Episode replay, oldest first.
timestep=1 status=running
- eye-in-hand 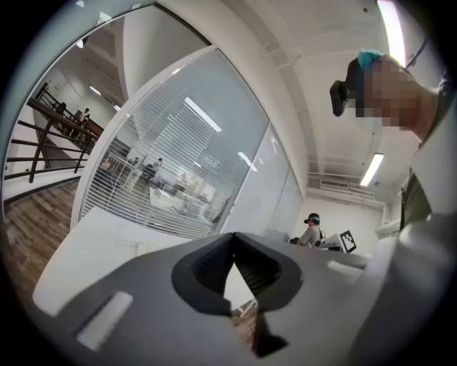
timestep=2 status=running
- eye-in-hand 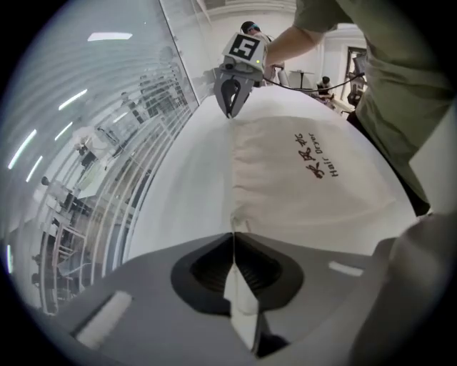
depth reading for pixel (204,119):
0.403 m.
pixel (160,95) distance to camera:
0.299 m.
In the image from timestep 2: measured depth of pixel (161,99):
0.305 m.
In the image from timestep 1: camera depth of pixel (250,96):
1.033 m.
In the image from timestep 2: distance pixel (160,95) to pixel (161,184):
0.352 m.
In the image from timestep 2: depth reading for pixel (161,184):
0.232 m.
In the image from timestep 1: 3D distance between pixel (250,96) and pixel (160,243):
1.584 m.
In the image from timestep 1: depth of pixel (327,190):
2.738 m.
